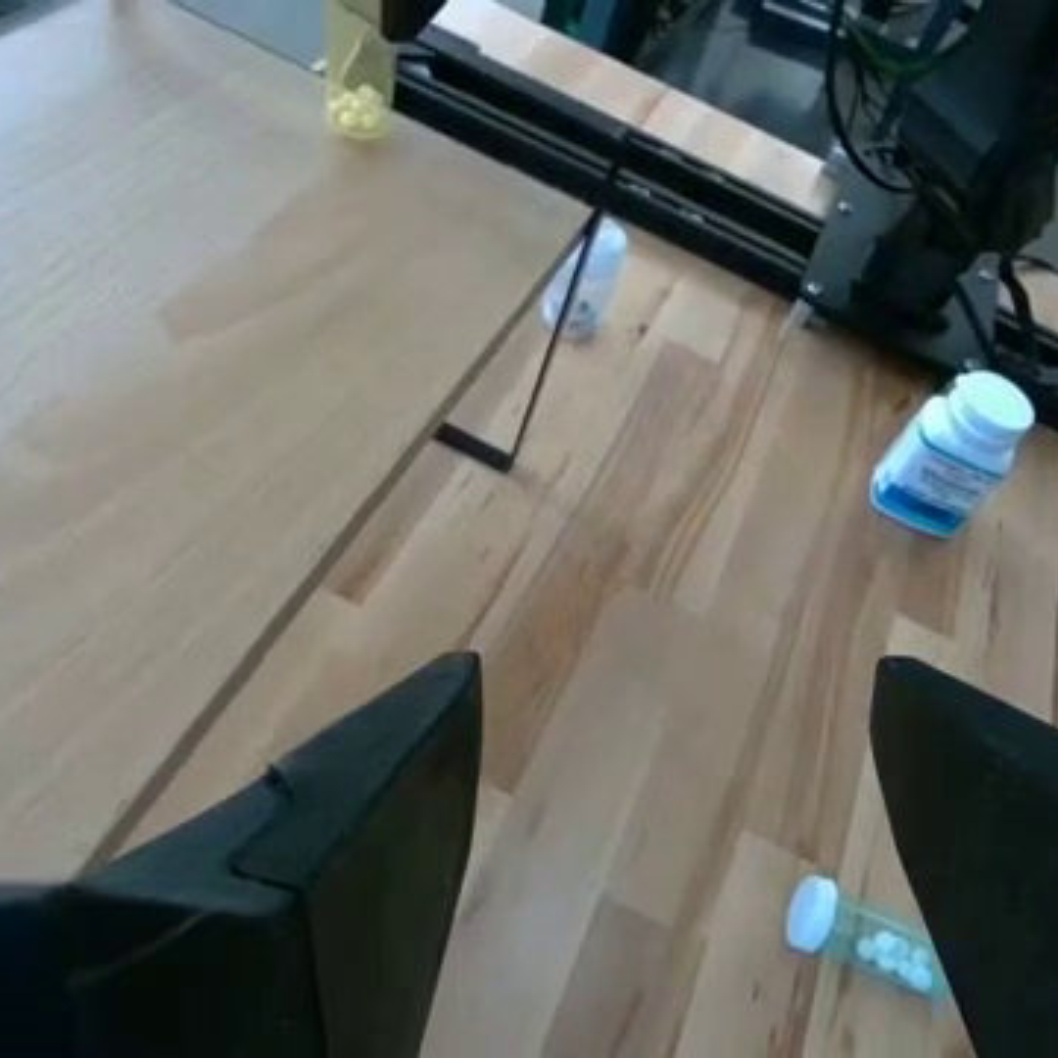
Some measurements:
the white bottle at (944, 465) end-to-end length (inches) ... 3.5
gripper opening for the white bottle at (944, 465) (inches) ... 2.1
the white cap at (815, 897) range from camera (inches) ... 14.1
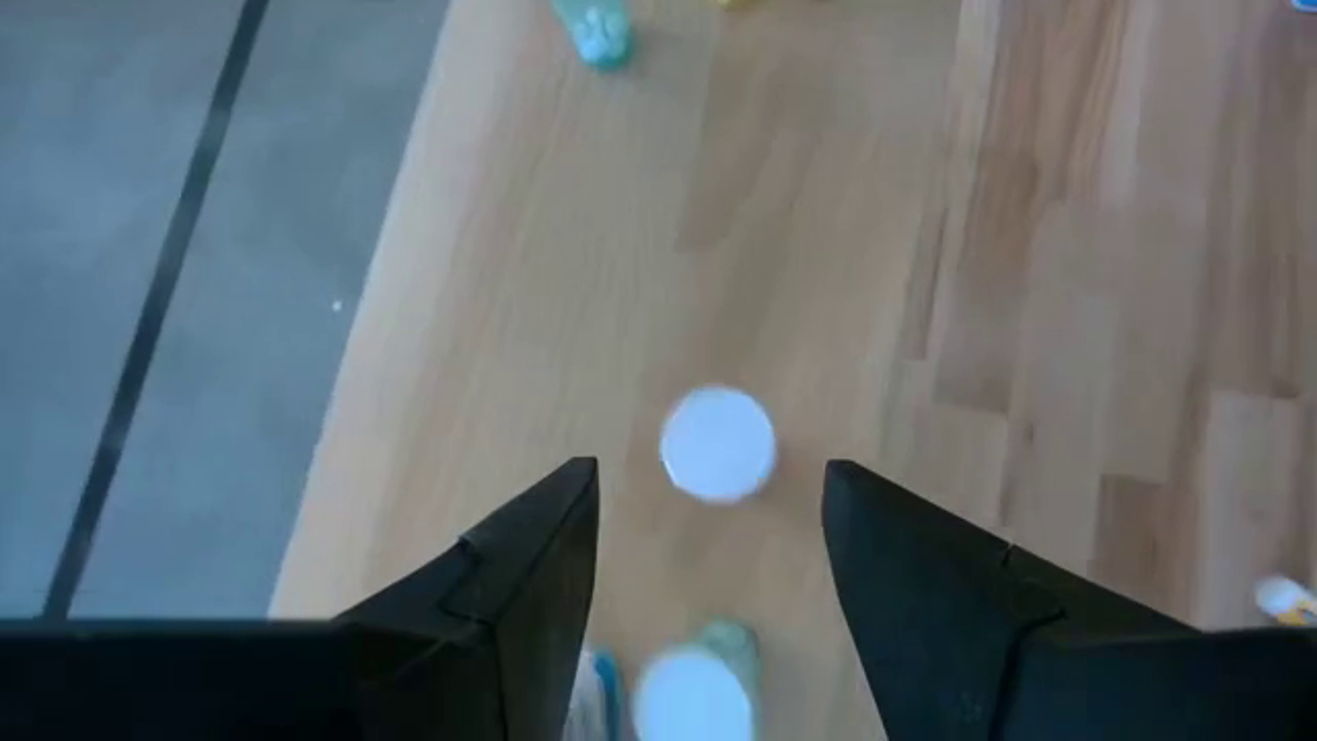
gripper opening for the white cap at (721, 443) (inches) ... 1.1
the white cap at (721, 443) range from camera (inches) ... 6.2
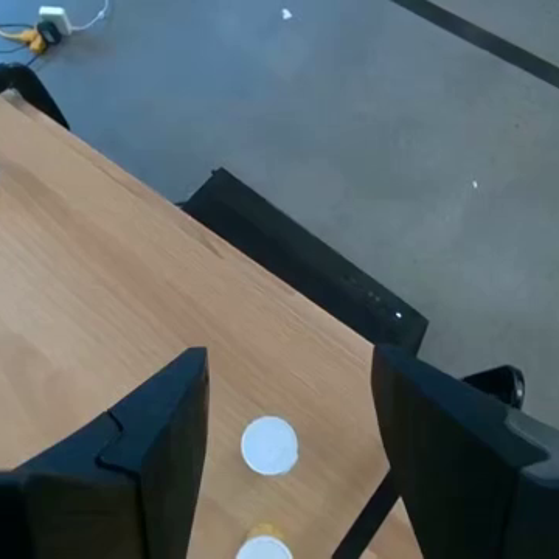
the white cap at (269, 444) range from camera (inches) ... 9.2
